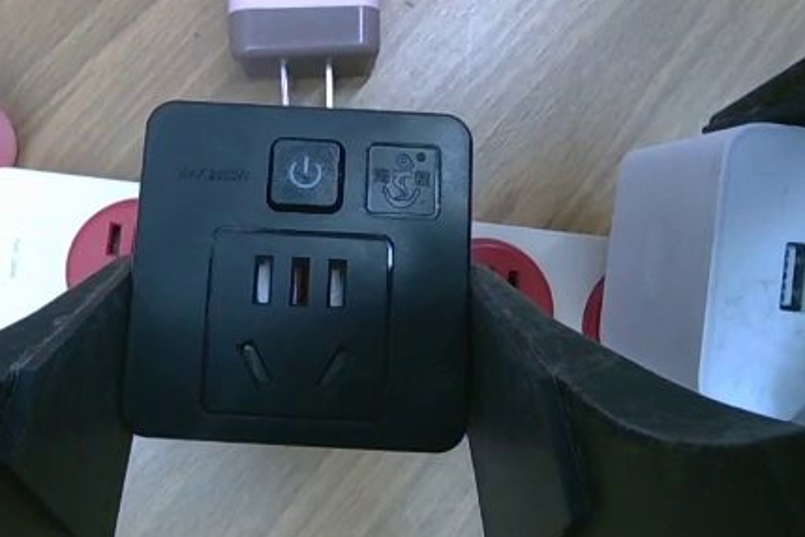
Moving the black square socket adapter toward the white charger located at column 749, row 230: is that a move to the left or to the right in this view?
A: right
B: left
A
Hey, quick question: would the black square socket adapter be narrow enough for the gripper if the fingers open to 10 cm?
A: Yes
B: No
A
